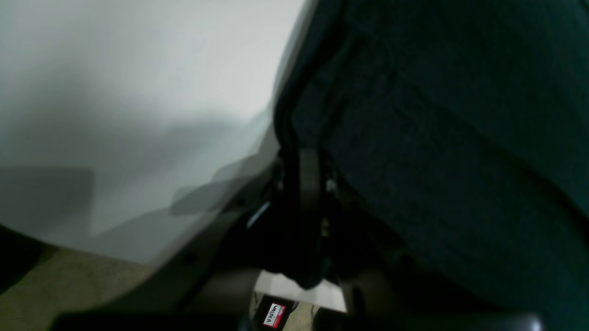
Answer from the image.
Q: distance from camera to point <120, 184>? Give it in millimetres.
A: It's 109mm away.
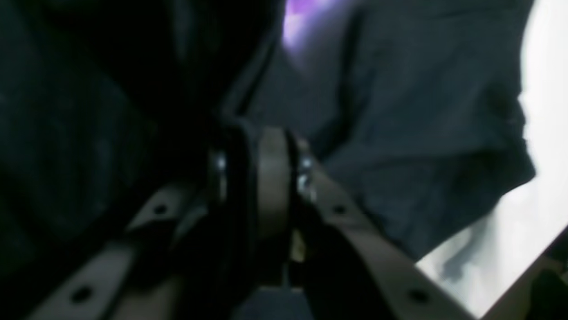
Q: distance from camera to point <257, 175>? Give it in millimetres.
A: It's 95mm away.
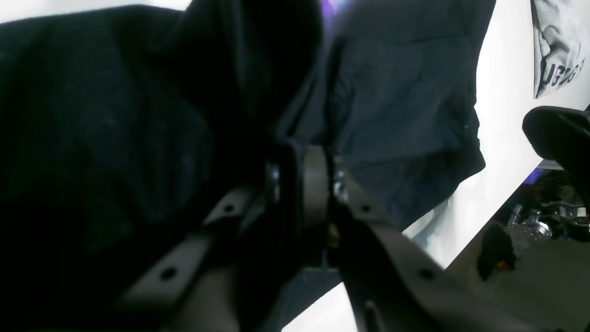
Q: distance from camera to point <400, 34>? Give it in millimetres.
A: It's 254mm away.
